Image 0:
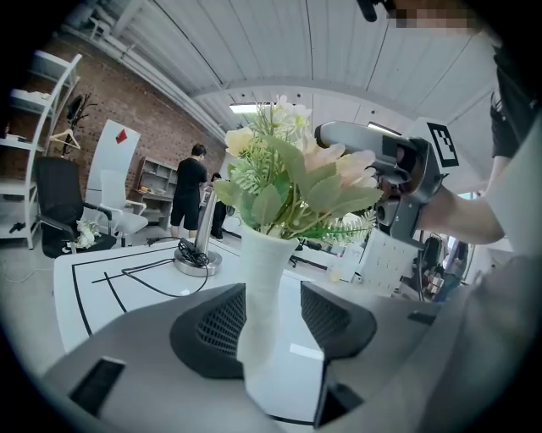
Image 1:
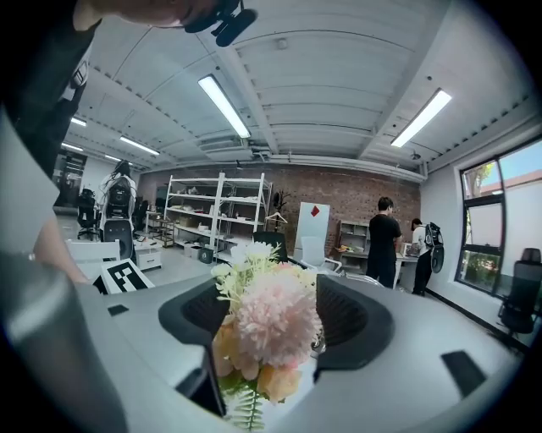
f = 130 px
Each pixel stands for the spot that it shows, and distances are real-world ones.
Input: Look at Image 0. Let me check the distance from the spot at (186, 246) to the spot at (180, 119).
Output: Around 3.18m, point to point.
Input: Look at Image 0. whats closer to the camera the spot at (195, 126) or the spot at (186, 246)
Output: The closer one is the spot at (186, 246).
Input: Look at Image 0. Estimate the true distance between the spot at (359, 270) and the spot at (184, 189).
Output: Close to 3.92m.
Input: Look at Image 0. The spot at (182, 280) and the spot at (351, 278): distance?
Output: Close to 3.15m.
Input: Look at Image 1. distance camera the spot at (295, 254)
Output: Around 2.21m.
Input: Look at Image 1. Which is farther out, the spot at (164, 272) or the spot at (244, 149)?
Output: The spot at (244, 149) is more distant.
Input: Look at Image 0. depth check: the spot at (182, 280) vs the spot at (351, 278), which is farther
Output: The spot at (351, 278), I'd say.
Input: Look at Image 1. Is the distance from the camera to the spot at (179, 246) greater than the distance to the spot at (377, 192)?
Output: Yep.
